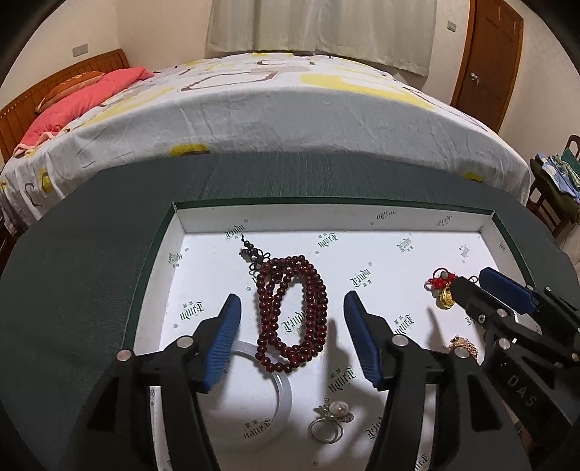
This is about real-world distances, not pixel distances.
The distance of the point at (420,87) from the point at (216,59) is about 62 in.
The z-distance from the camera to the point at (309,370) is 5 in.
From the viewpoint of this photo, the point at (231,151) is 13 in away.
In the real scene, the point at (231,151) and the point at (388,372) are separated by 14 in, point to point.
